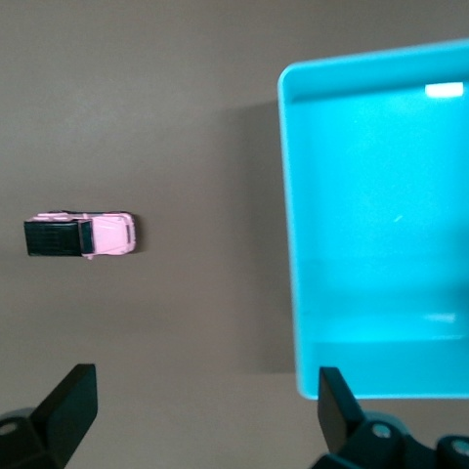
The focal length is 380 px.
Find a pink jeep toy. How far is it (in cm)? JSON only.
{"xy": [89, 234], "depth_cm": 38.9}
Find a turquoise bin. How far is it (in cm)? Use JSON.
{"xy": [414, 146], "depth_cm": 39.0}
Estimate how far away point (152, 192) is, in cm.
42.8
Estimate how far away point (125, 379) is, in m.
0.486
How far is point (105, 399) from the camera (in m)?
0.495
